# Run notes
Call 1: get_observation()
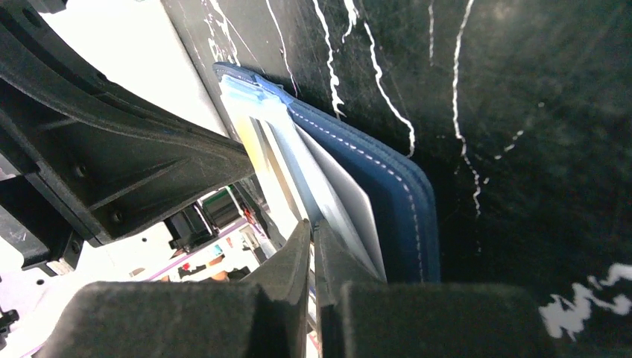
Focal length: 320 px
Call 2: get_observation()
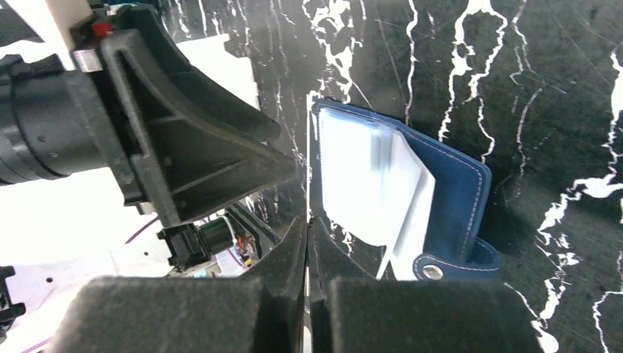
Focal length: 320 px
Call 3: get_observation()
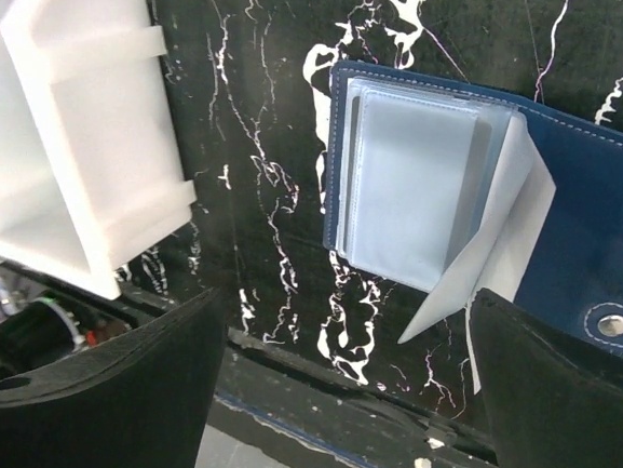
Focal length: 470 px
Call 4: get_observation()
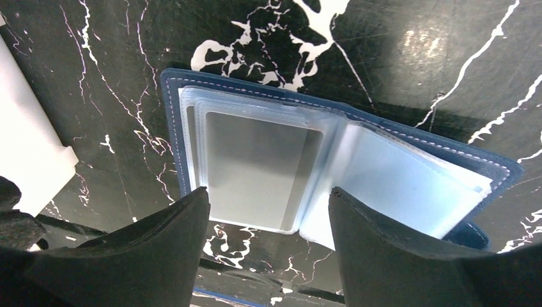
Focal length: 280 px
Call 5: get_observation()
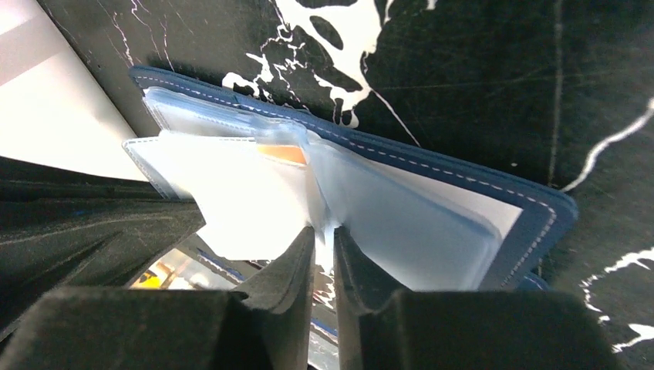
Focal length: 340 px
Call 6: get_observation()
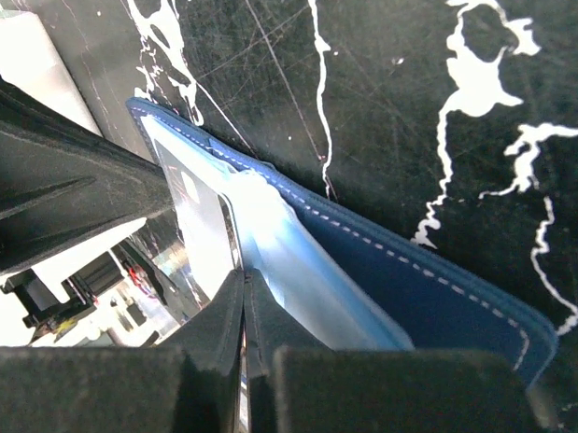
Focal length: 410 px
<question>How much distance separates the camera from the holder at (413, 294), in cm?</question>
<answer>Roughly 9.3 cm</answer>
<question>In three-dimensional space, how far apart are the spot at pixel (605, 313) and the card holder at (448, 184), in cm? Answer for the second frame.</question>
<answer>Roughly 9.1 cm</answer>
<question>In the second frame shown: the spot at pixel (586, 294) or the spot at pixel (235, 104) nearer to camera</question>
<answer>The spot at pixel (586, 294)</answer>
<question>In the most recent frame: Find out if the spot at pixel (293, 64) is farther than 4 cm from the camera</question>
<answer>Yes</answer>
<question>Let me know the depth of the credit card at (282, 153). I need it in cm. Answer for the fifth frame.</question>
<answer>Roughly 11.2 cm</answer>
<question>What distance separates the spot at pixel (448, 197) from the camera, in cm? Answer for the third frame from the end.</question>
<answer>Roughly 12.4 cm</answer>
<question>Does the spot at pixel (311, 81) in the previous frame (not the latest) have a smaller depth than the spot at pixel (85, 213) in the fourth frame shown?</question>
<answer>Yes</answer>
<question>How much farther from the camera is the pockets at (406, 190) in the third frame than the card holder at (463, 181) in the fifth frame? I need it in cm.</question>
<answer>12.6 cm</answer>
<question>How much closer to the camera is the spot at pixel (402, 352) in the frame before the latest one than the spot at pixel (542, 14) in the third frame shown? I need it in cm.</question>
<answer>13.2 cm</answer>
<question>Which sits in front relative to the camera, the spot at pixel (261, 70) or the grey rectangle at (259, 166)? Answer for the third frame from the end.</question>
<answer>The spot at pixel (261, 70)</answer>
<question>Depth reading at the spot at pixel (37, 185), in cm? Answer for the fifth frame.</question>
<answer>Roughly 10.7 cm</answer>
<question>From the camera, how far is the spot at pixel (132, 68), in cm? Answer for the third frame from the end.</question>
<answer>Roughly 13.1 cm</answer>
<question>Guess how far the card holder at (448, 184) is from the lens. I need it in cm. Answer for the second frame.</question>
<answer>Roughly 18.9 cm</answer>
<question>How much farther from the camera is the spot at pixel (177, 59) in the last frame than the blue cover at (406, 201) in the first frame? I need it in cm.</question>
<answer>4.7 cm</answer>
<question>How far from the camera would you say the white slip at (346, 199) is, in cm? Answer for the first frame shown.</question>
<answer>Roughly 9.8 cm</answer>
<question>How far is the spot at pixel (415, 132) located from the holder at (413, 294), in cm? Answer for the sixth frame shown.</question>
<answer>Roughly 3.8 cm</answer>
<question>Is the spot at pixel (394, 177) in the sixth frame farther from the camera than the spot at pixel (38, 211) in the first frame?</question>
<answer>No</answer>
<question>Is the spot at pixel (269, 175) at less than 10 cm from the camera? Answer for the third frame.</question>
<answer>No</answer>
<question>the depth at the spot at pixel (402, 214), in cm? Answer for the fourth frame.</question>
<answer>Roughly 13.6 cm</answer>
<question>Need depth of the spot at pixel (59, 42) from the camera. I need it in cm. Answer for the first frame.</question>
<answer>Roughly 14.0 cm</answer>
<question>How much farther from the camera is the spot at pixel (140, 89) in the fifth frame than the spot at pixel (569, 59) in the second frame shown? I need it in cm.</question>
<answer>2.3 cm</answer>
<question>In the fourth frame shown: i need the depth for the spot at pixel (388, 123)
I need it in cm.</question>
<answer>Roughly 12.4 cm</answer>
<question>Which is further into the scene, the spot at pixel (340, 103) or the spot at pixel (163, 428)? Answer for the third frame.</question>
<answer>The spot at pixel (340, 103)</answer>
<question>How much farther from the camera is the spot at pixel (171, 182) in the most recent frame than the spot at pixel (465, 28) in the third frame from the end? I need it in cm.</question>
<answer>6.8 cm</answer>
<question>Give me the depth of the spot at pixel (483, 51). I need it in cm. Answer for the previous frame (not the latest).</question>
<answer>Roughly 6.4 cm</answer>
